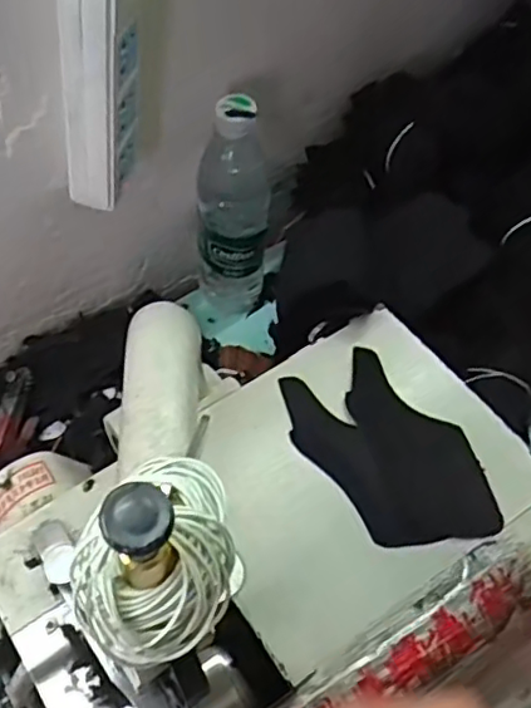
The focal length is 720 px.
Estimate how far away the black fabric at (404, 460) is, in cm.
47.9
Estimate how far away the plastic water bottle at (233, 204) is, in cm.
63.7
